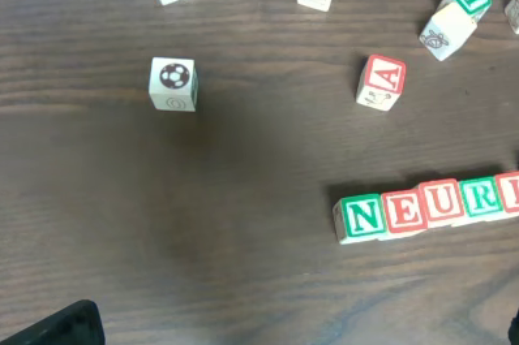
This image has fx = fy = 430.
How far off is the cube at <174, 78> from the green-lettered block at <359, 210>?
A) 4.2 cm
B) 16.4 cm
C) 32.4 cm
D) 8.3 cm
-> B
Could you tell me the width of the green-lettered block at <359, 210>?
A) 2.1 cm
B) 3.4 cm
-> B
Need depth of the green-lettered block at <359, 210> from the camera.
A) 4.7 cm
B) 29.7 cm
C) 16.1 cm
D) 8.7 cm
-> B
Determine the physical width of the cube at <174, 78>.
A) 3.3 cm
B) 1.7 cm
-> A
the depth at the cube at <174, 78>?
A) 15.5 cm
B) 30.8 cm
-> B
